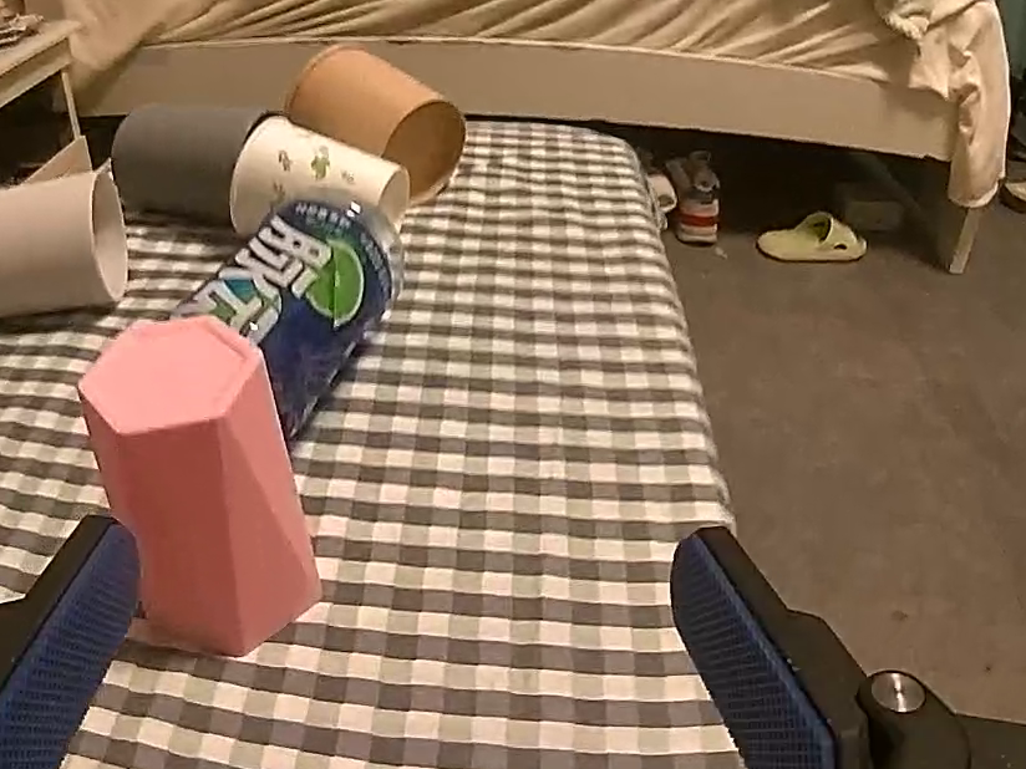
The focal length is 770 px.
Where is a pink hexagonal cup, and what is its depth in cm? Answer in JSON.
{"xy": [176, 402], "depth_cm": 19.0}
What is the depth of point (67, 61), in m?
1.258
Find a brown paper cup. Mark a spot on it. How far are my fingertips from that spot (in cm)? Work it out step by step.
Where the fingertips would meet: at (412, 531), depth ~ 12.9 cm
Brown paper cup: at (356, 98), depth ~ 44.1 cm
Forward = object depth - fingertip depth = 44.1 - 12.9 = 31.2 cm
Right of the fingertips ~ -3.0 cm
Down from the fingertips ~ -16.7 cm
Straight-line distance = sqrt(forward**2 + right**2 + down**2) = sqrt(31.2**2 + (-3.0)**2 + (-16.7)**2) = 35.5 cm
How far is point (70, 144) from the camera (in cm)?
131.7
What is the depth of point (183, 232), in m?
0.447
